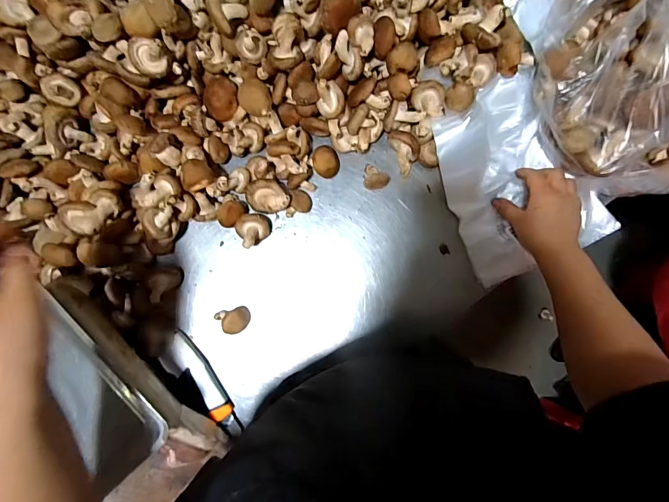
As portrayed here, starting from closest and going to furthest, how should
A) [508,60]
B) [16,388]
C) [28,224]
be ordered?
[16,388]
[508,60]
[28,224]

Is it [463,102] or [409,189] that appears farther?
[409,189]

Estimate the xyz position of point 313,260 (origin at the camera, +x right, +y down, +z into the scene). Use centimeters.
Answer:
(-3.1, 1.4, 51.5)

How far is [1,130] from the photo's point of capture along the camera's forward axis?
48.0 cm

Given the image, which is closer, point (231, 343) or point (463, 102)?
point (463, 102)

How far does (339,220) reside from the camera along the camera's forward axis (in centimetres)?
51.4

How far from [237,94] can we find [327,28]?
14.5 cm

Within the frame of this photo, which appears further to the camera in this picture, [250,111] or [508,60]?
[250,111]

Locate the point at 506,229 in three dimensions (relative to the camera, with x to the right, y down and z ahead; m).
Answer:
(0.238, -0.030, 0.488)

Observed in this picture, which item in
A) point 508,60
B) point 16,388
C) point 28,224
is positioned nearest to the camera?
point 16,388

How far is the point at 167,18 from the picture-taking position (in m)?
0.404

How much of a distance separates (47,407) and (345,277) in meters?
0.348

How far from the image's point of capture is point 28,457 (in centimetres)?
25.7

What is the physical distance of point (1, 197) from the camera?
0.464 meters

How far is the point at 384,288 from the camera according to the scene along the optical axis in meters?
0.504

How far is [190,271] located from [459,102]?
0.430 m

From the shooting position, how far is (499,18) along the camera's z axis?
1.333 feet

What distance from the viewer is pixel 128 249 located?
486mm

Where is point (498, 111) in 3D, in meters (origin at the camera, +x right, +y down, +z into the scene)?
(0.217, -0.184, 0.466)

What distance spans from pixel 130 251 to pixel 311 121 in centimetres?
30.6

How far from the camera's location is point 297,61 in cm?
44.5

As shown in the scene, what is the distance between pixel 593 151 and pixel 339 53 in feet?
1.066

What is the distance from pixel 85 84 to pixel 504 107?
578 mm
